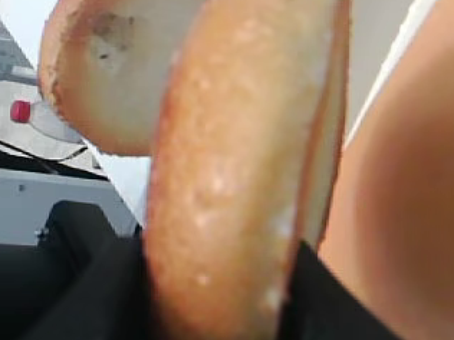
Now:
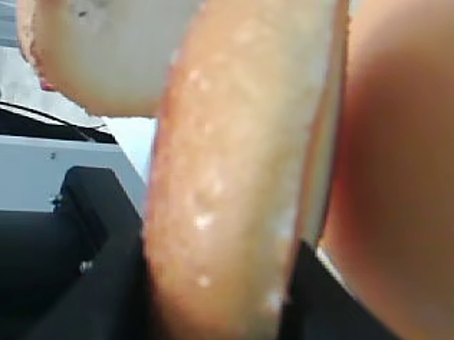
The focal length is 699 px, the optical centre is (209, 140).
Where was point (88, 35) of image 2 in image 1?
[107, 76]
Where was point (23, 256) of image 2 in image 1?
[11, 290]
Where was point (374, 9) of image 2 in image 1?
[410, 72]
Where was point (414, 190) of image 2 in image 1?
[450, 241]
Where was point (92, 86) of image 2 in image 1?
[108, 126]
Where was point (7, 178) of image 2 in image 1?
out of view
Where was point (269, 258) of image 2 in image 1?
moved
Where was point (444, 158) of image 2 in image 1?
out of view
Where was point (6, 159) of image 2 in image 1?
out of view
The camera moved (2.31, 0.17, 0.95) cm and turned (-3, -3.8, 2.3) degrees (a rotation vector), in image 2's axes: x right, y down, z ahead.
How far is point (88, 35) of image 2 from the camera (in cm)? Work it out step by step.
In image 1: (107, 76)
Lens distortion: small
With the camera's turn undone = (107, 76) rotated by (3, 3.8, -2.3) degrees = (150, 43)
Parallax in x = 150 − 88 = 62 px
Pixels from centre = 150 − 209 = -59 px
Depth = (focal length × move right − pixels from centre × move ahead) ÷ parallax = (699 × 2.31 − (-59) × 0.95) ÷ 62 = (1614.69 − (-56.05)) ÷ 62 = 1670.74 ÷ 62 = 26.9 cm
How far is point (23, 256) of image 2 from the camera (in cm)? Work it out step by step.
In image 1: (11, 290)
Lens distortion: small
With the camera's turn undone = (11, 290) rotated by (3, 3.8, -2.3) degrees = (67, 257)
Parallax in x = 67 − 23 = 44 px
Pixels from centre = 67 − 209 = -142 px
Depth = (focal length × move right − pixels from centre × move ahead) ÷ parallax = (699 × 2.31 − (-142) × 0.95) ÷ 44 = (1614.69 − (-134.9)) ÷ 44 = 1749.59 ÷ 44 = 39.8 cm
